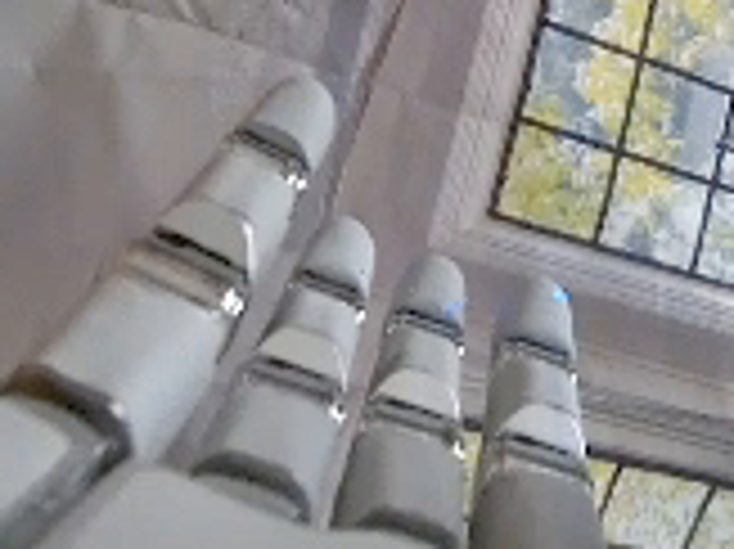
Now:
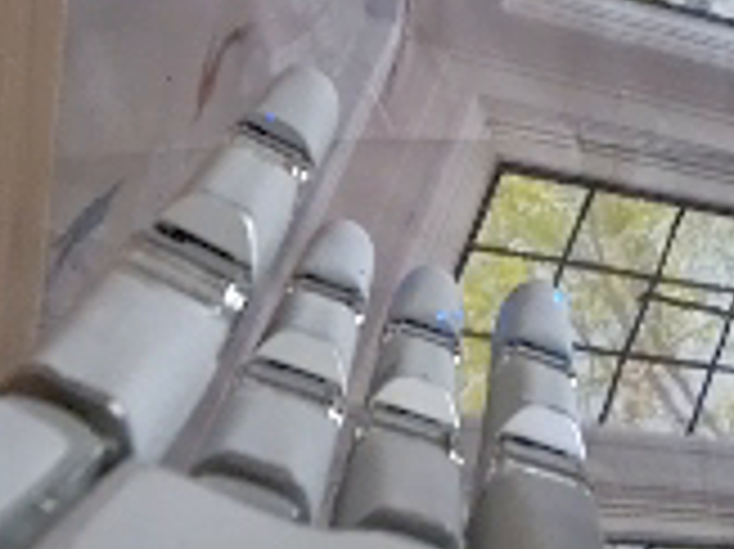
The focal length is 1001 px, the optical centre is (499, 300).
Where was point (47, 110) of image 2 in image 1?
out of view
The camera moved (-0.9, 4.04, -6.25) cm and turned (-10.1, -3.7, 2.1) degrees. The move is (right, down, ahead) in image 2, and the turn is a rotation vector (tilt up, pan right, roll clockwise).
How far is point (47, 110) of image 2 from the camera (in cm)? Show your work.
Same point in image 1: out of view, so can't triangulate
Depth by eye ≈ 53.9 cm
